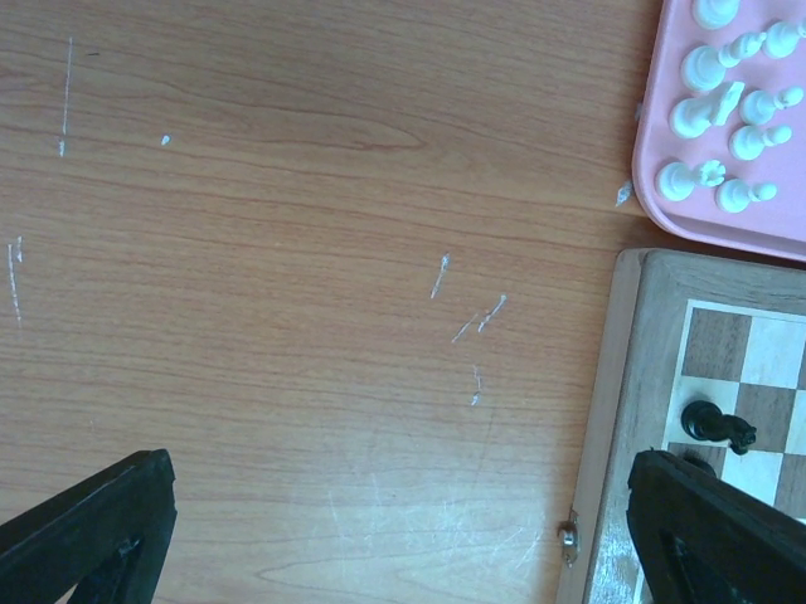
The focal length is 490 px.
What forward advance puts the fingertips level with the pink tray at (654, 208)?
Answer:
Roughly 146 millimetres
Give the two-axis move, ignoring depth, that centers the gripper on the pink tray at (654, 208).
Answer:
Right by 113 millimetres, then up by 18 millimetres
